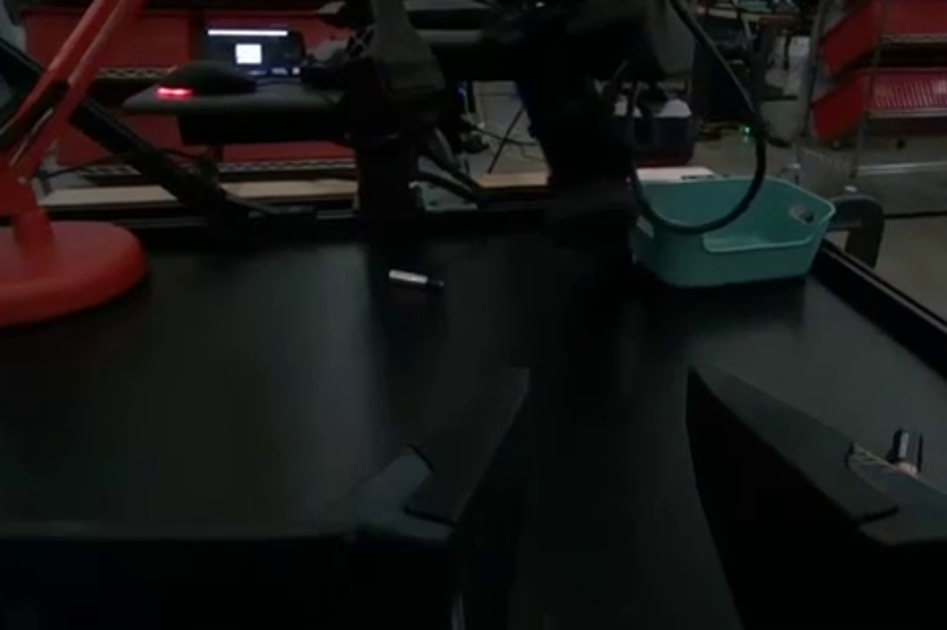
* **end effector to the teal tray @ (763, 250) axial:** 0.382 metres
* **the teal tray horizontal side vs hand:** right
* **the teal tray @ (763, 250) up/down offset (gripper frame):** down by 0.098 metres
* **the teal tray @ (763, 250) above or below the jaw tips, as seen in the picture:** above
